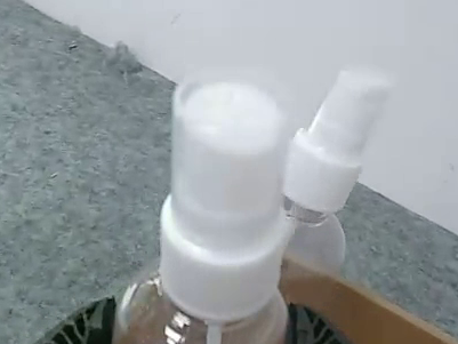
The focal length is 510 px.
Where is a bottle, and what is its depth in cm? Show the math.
Position in the image: (326, 150)
Edges: (299, 266), (353, 70)
Size in the image = √((353 − 299)² + (266 − 70)²) = 203 px
Physical size ≈ 6.4 cm
Distance from the camera = focal length × physical size ÷ size in the image = 510 × 6.4 ÷ 203 = 16.1 cm
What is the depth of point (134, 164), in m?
0.338
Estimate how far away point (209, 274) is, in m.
0.084
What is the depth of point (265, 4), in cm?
35.2
